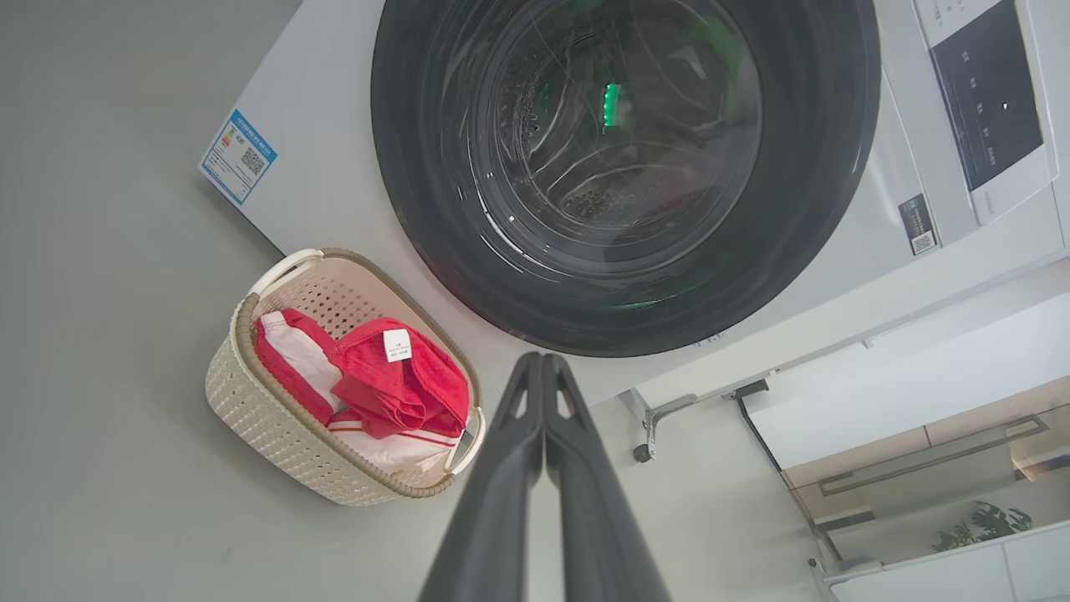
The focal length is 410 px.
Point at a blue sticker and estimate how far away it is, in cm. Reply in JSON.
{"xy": [238, 156], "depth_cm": 51.6}
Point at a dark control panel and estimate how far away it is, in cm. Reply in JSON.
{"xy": [986, 109], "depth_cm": 36.7}
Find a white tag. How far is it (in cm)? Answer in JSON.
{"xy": [395, 344], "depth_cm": 40.0}
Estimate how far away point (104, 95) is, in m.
0.43
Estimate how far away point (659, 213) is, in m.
0.48
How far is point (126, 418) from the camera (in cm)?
35.2
